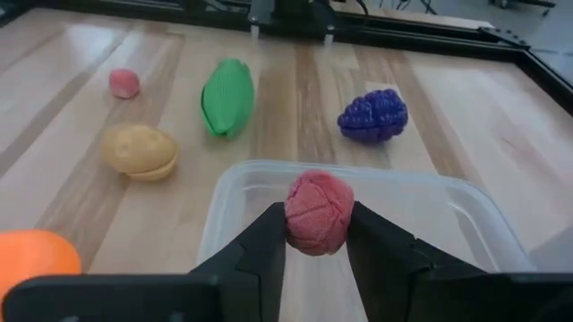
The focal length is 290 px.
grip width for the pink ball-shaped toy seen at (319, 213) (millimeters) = 21
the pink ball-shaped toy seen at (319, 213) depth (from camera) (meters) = 0.091
